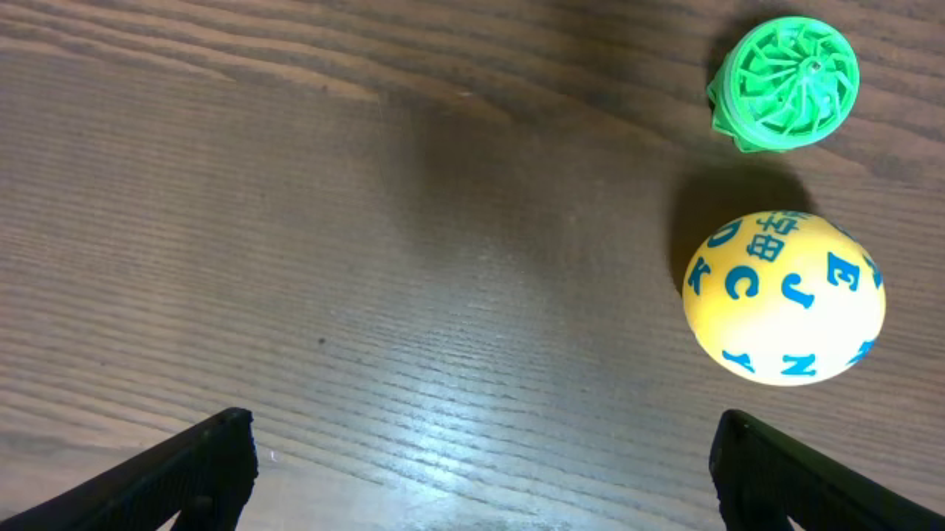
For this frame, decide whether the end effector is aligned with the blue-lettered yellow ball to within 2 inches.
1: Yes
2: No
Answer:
2
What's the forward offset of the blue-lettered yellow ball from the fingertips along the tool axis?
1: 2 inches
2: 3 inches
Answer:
2
